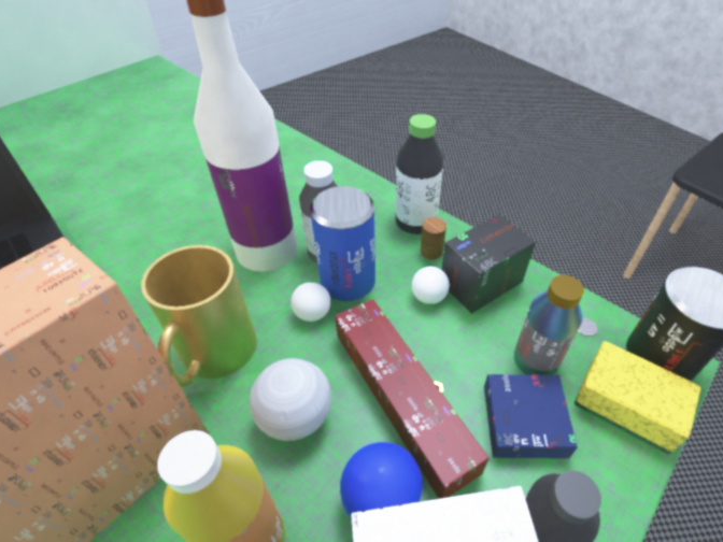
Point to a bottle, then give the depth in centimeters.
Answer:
(216, 493), 28.7 centimeters

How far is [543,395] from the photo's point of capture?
0.444 m

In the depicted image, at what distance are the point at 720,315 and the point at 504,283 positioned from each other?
0.213 meters

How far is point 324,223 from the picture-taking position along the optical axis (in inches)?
18.91

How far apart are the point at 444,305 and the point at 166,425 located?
30.7cm

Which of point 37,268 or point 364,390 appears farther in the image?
point 364,390

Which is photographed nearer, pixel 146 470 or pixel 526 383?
pixel 146 470

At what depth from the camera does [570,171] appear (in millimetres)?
2182

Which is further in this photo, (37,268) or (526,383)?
(526,383)

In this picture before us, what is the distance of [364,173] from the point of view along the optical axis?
2.410 feet

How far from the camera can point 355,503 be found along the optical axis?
0.364 m

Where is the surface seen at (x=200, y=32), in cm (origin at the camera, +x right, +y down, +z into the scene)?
(-13.4, -20.1, 42.1)

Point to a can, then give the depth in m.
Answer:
(344, 242), 0.491 m

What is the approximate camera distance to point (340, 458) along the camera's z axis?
0.441 metres

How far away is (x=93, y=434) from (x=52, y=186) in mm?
508

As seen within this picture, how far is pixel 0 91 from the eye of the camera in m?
0.872

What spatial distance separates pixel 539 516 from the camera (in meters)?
0.318

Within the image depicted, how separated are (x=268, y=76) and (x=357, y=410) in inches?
102.84

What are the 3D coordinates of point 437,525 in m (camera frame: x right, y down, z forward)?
(0.039, 0.129, 0.240)
